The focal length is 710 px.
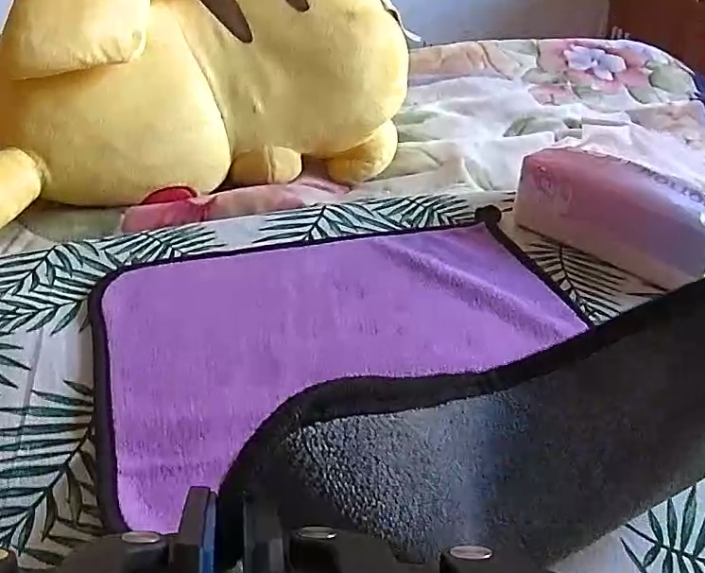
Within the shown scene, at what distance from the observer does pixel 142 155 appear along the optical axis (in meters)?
0.520

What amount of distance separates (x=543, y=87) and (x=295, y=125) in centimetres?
44.1

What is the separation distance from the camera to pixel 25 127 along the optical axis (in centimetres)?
48.2

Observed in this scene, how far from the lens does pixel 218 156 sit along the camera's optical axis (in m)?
0.565

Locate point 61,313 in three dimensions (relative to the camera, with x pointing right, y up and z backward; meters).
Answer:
(-0.168, -0.014, -0.385)

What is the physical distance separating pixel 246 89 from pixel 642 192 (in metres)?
0.317

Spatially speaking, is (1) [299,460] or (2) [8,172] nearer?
(1) [299,460]

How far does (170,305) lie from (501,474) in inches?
9.98

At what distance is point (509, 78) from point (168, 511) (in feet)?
2.581

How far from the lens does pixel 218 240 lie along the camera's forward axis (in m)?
0.469

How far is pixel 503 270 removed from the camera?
1.472 ft

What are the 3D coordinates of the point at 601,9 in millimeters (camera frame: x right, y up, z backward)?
(715, 767, -1776)

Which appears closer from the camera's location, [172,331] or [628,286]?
[172,331]

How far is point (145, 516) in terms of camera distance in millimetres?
258

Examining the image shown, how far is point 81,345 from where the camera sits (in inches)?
14.24

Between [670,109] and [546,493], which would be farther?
[670,109]

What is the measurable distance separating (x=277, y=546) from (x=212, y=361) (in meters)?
0.254

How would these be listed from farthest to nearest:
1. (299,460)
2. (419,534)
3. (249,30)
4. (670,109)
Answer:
(670,109)
(249,30)
(419,534)
(299,460)

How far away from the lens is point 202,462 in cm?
28.9

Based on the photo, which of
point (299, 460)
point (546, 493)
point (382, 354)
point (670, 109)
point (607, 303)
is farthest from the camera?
point (670, 109)

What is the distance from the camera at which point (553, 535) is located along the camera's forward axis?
20.4 cm

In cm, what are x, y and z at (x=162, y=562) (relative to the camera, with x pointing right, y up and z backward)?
(-2.7, -4.1, -9.6)

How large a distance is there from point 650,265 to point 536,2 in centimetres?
148.2
